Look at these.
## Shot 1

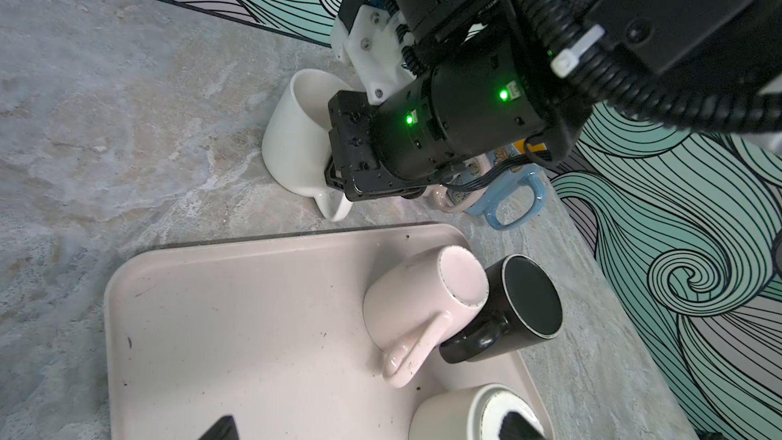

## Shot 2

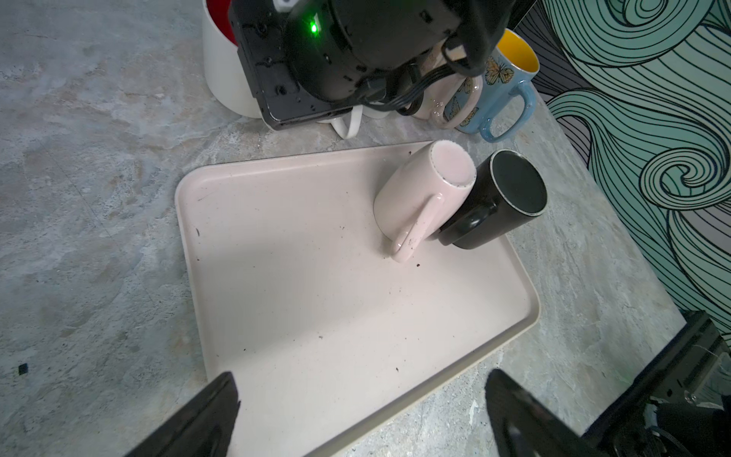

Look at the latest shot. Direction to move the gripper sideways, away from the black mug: left.
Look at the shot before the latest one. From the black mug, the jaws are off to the left as seen in the photo.
